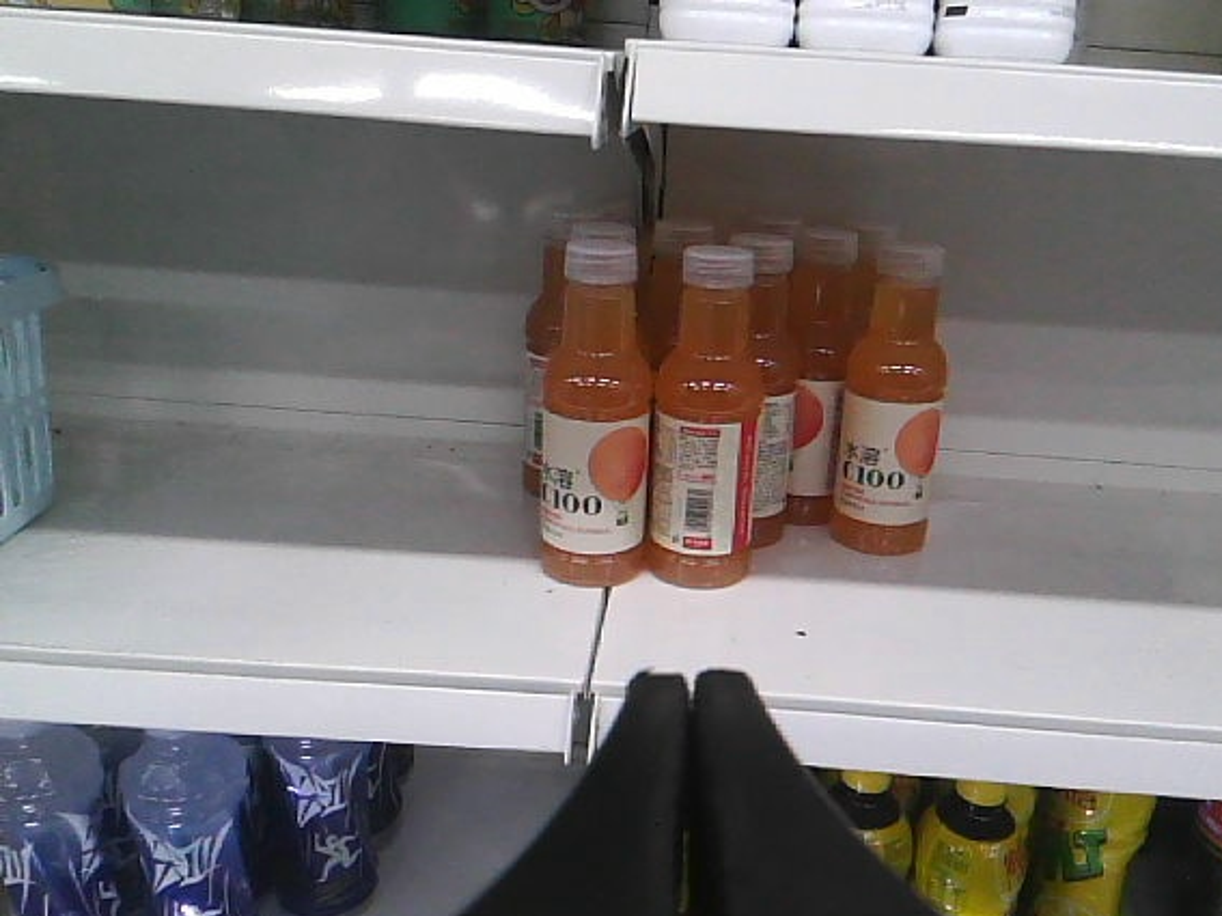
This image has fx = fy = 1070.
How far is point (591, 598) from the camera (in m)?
0.616
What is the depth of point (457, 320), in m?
0.815
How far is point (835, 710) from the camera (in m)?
0.533
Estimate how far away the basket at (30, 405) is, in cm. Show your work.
Real size ≈ 15.5 cm
Edges: (30, 259), (30, 520)
Apparent size = 520 − 259 = 261 px
Depth = focal length × real size ÷ apparent size = 1070 × 15.5 ÷ 261 = 63.5 cm
